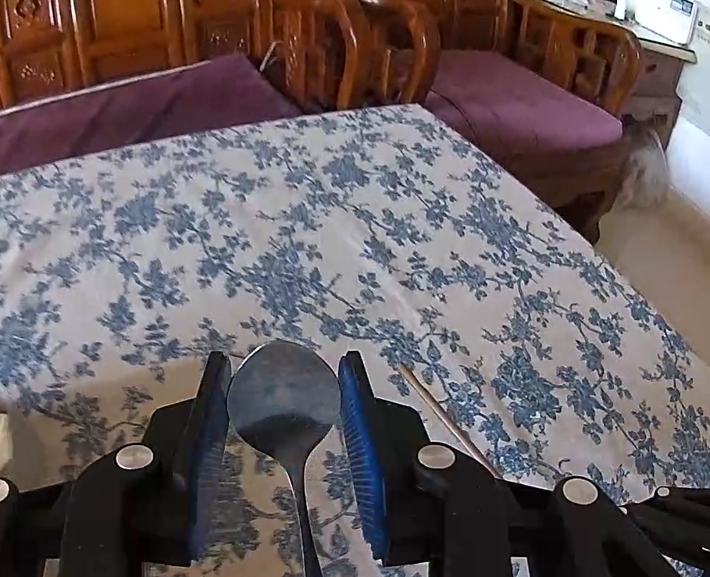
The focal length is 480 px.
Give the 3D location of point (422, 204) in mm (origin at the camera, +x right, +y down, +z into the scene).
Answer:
(73, -88, 502)

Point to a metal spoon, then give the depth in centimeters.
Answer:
(288,404), 12.3 centimeters

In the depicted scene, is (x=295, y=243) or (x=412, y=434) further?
(x=295, y=243)

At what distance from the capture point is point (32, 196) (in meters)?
0.448

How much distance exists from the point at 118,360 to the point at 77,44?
0.984m

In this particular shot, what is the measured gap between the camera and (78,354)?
31.5 centimetres

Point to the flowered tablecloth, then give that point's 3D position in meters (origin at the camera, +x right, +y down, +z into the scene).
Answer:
(210, 247), at (-0.130, -0.036, 0.418)

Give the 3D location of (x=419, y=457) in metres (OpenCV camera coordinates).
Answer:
(0.012, 0.030, 0.082)

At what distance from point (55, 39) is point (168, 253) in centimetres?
89.8

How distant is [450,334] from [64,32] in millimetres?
1104

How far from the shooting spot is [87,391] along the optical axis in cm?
29.3

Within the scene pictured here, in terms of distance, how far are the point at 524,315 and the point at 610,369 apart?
0.300ft

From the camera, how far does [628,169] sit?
4.768ft

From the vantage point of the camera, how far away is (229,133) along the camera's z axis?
0.574 m

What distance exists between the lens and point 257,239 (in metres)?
0.432

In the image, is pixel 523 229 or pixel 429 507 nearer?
pixel 429 507

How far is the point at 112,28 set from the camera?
918mm

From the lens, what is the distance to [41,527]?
6.0cm

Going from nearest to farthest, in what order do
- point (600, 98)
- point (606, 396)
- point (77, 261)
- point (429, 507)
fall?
point (429, 507)
point (606, 396)
point (77, 261)
point (600, 98)
